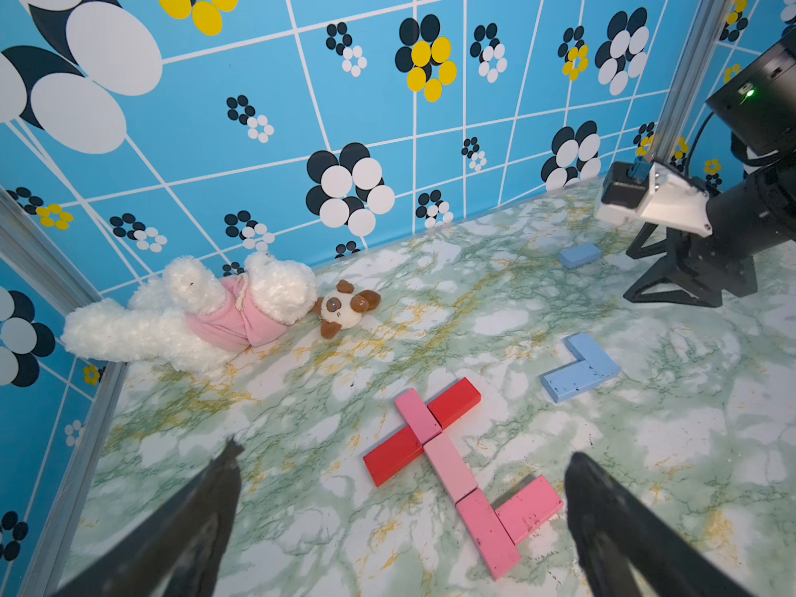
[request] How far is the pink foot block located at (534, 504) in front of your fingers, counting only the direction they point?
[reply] 13.3cm.
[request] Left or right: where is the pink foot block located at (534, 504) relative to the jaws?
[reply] Right.
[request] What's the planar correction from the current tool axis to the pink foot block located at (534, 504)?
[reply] Right 13.3cm, then down 23.7cm.
